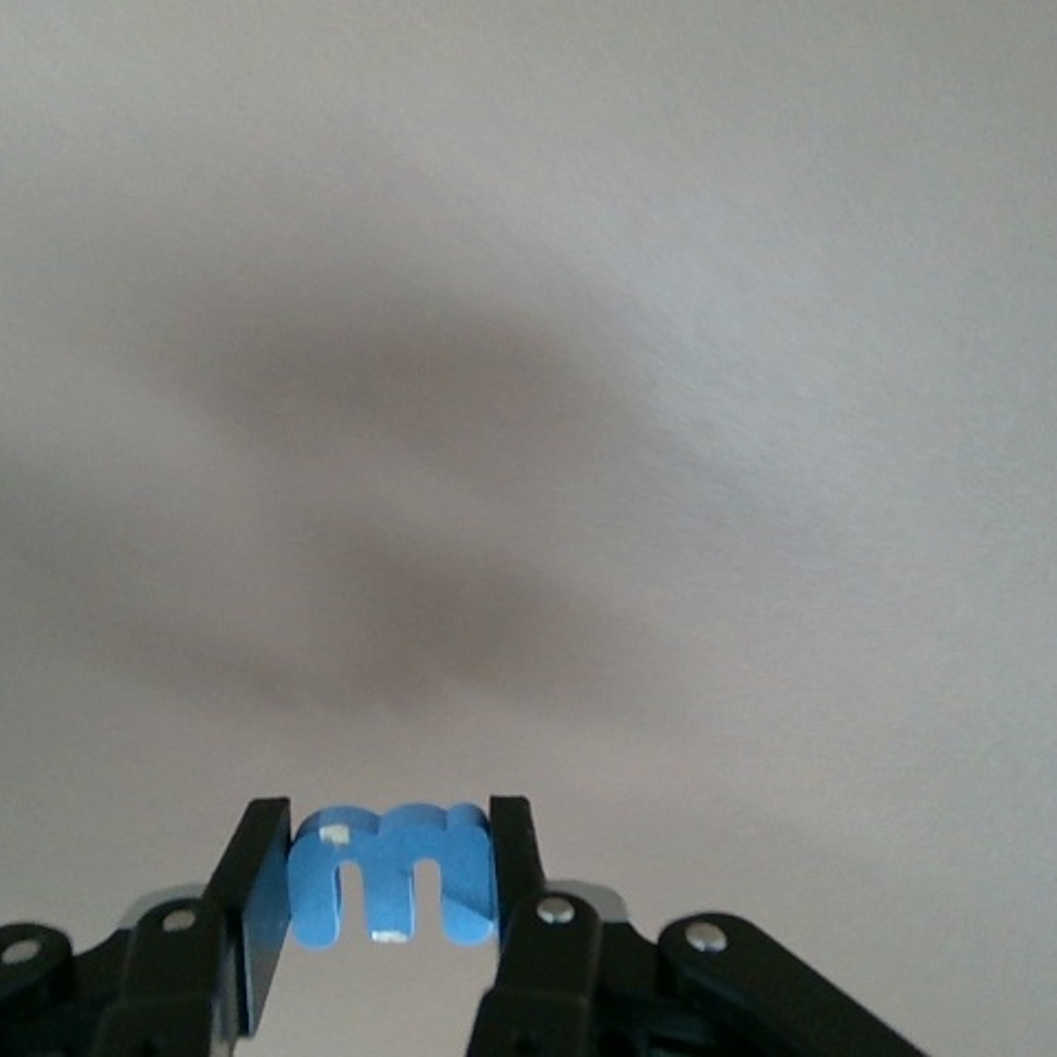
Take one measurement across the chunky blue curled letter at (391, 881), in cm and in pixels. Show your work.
True size ≈ 2.3 cm
Edges: (390, 811), (392, 941)
Apparent size = sqrt((392 - 390)^2 + (941 - 811)^2) = 130 px
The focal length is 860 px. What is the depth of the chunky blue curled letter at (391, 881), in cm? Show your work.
Depth = focal length * true size / apparent size = 860 * 2.3 / 130 = 15.2 cm
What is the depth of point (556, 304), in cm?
21.0
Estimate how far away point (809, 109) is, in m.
0.20
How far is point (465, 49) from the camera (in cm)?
19.9
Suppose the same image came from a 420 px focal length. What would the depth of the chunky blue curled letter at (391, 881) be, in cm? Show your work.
Depth = focal length * true size / apparent size = 420 * 2.3 / 130 = 7.4 cm
